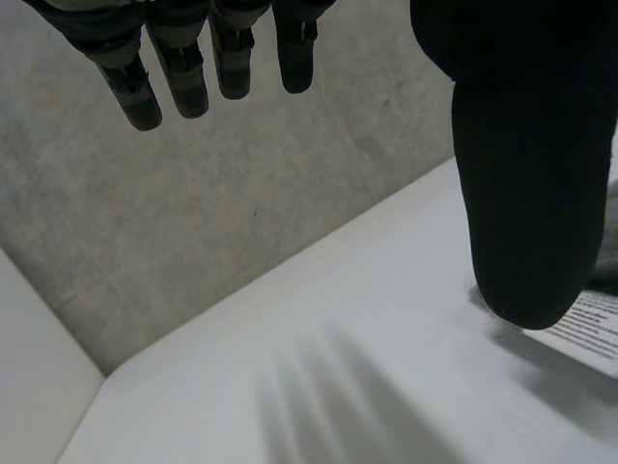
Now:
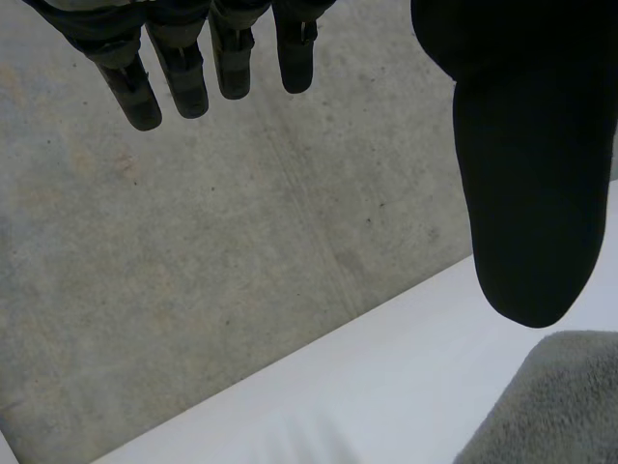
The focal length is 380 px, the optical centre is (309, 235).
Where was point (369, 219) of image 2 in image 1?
[387, 102]
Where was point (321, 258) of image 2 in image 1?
[341, 144]
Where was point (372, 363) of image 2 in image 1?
[402, 233]
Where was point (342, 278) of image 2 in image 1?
[363, 164]
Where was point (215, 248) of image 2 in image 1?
[235, 141]
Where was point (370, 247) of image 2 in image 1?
[389, 131]
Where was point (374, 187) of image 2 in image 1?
[390, 66]
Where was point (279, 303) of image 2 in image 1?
[303, 192]
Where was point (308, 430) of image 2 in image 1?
[349, 290]
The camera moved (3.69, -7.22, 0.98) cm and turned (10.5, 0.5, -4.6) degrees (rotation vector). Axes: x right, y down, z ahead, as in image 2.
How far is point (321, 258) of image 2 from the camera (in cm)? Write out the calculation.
In image 1: (341, 144)
Lens distortion: small
Corrected for the turn = (341, 144) rotated by (-10.5, -0.5, 4.6) degrees = (341, 218)
Shift in y = 218 - 258 = -40 px
Pixels from centre = 218 - 235 = -17 px
Depth = (focal length * move down - pixels from centre * move ahead) / shift = (380 * (-7.22) - (-17) * 0.98) / (-40) = (-2743.6 - (-16.66)) / (-40) = -2726.94 / (-40) = 68.2 cm
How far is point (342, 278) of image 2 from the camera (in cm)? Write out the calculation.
In image 1: (363, 164)
Lens distortion: small
Corrected for the turn = (363, 164) rotated by (-10.5, -0.5, 4.6) degrees = (361, 239)
Shift in y = 239 - 278 = -39 px
Pixels from centre = 239 - 235 = 4 px
Depth = (focal length * move down - pixels from centre * move ahead) / shift = (380 * (-7.22) - 4 * 0.98) / (-39) = (-2743.6 - 3.92) / (-39) = -2747.52 / (-39) = 70.4 cm
